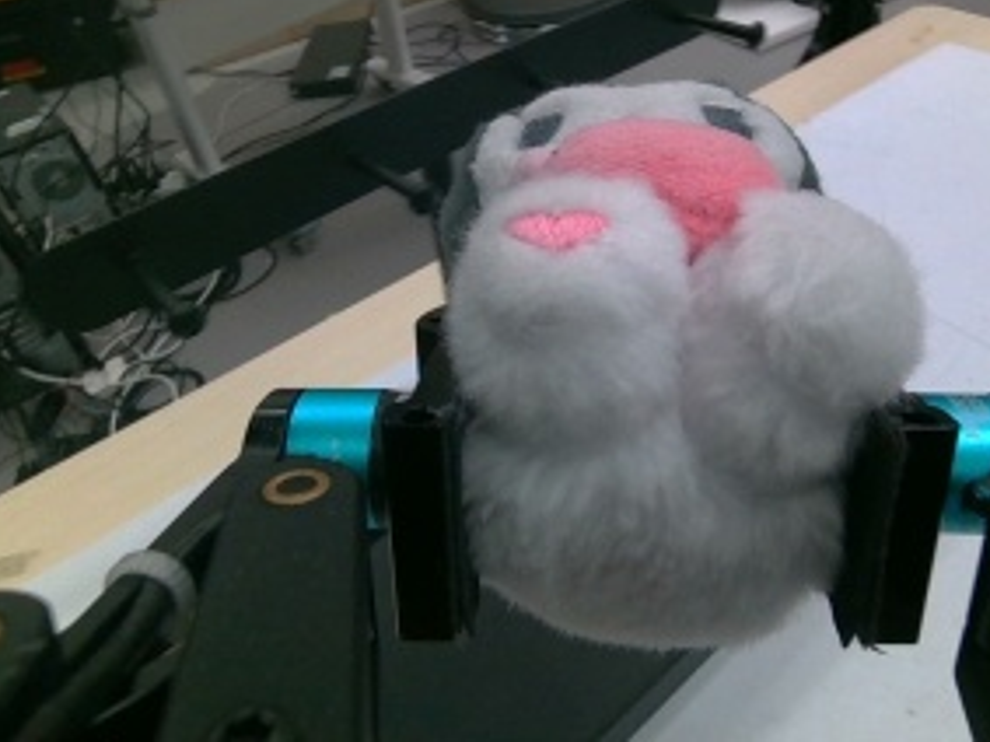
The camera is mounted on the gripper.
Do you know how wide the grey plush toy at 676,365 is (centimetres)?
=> 4.4 centimetres.
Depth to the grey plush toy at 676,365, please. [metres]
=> 0.069 metres.
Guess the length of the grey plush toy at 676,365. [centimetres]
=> 6.7 centimetres.
